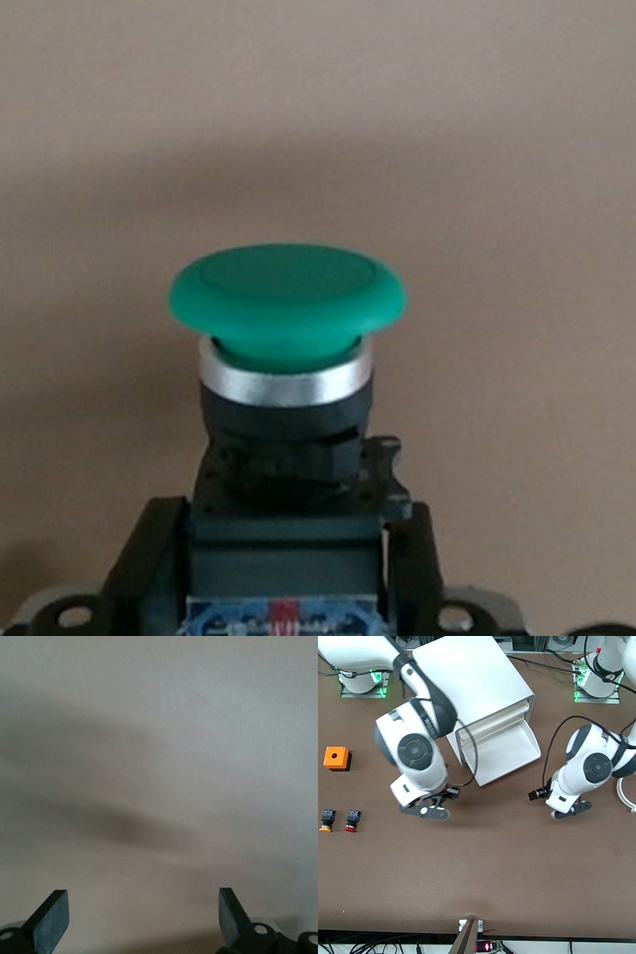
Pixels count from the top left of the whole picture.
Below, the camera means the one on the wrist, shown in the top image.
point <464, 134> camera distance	13 inches
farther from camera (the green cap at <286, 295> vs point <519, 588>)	point <519, 588>
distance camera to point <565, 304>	14 inches
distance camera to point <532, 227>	14 inches
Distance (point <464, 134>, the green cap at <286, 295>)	9 inches
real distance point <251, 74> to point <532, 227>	5 inches
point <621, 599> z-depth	16 inches
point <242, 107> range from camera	13 inches
